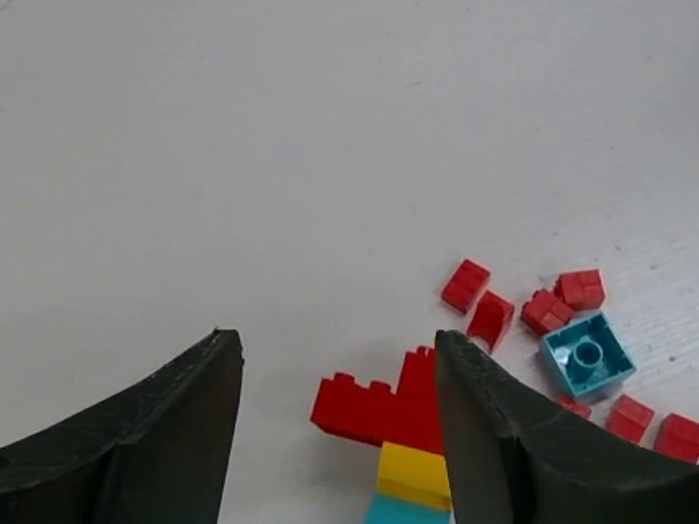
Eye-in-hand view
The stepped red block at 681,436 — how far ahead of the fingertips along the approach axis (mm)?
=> The forward distance from the fingertips along the gripper's axis to the stepped red block at 681,436 is 39 mm.
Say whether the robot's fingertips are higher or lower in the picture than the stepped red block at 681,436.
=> The robot's fingertips are higher in the picture.
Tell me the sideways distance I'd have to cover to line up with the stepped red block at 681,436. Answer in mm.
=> Measured sideways from the fingers, the position of the stepped red block at 681,436 is 150 mm right.
